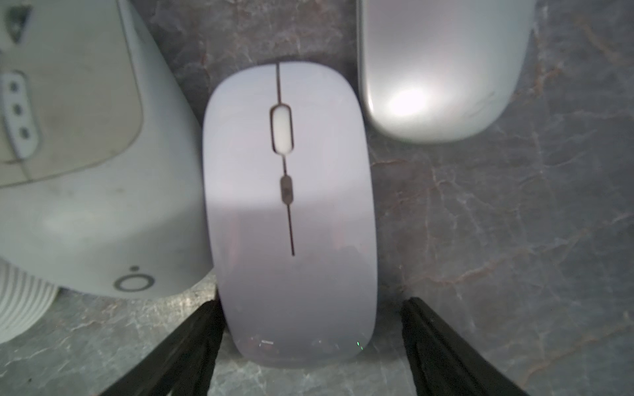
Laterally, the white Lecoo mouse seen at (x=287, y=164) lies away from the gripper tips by 0.009 m left.
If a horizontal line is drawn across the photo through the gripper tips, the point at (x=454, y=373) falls below it.
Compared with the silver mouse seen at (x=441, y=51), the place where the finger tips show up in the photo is lower.
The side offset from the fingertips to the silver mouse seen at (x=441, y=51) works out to 0.043 m right.
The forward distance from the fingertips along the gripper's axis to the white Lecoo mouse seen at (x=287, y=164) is 0.007 m.
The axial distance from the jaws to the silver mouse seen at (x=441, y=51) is 0.024 m.
